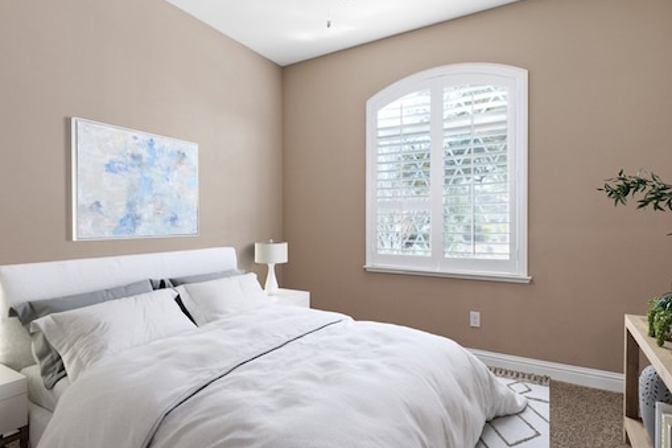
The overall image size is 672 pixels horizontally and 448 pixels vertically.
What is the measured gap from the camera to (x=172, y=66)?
3.14 meters

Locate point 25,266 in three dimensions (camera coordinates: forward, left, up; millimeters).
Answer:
(2128, 1745, -238)

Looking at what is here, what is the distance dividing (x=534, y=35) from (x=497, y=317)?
2252mm

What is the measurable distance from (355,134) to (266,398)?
2993mm

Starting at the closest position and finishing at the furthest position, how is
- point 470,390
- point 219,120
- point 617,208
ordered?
point 470,390
point 617,208
point 219,120

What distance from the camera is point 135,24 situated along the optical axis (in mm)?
2831

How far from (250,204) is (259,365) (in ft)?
7.96

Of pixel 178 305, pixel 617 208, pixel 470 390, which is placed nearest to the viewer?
pixel 470 390

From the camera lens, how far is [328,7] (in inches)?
128

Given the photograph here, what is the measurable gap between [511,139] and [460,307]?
1.45m

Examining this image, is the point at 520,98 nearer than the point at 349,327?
No

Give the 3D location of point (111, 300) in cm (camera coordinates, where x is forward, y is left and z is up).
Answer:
(223, 130, -44)

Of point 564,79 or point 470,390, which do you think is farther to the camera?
point 564,79

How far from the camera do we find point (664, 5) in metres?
2.87

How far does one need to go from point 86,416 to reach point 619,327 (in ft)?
10.9

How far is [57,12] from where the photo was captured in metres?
2.36

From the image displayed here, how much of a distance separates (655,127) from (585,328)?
1.47 meters

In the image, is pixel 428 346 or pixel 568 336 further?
pixel 568 336

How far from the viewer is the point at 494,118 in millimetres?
3387

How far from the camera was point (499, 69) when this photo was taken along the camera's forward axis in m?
3.37

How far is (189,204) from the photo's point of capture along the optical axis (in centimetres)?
326

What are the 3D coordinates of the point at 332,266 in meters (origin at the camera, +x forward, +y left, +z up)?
(4.15, 0.05, -0.44)

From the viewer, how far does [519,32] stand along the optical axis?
10.9 feet
